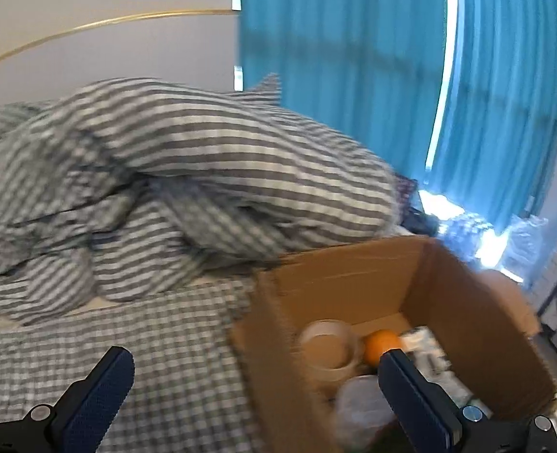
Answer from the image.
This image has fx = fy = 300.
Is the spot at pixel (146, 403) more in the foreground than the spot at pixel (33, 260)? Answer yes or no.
Yes
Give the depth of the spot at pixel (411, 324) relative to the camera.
420 mm
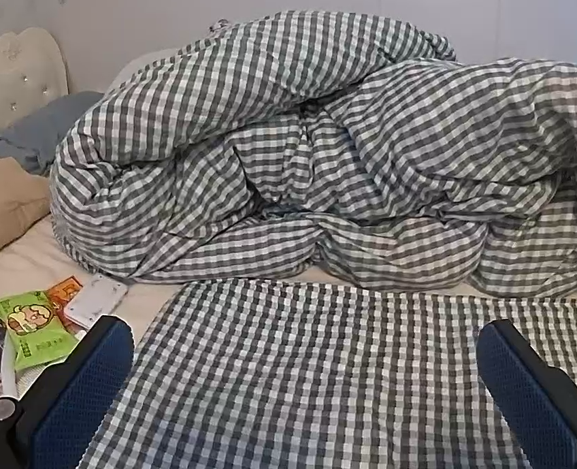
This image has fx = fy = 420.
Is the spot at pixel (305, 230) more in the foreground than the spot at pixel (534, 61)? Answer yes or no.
No
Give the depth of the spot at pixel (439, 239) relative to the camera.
582 mm
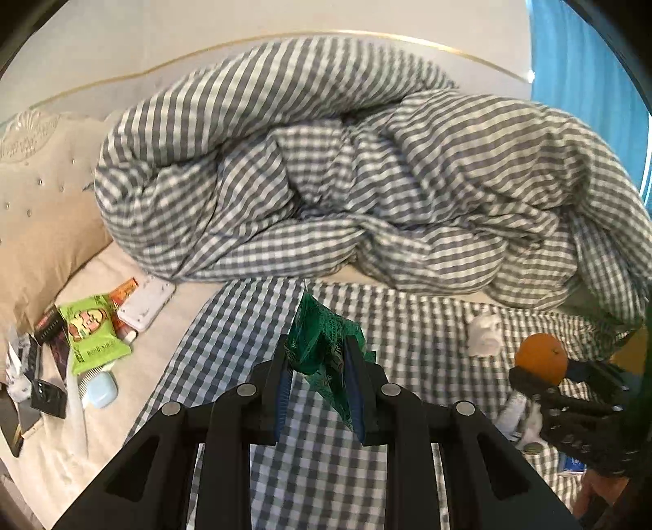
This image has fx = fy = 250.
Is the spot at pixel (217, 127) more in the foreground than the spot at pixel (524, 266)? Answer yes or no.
Yes
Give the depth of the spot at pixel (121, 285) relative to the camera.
378 mm
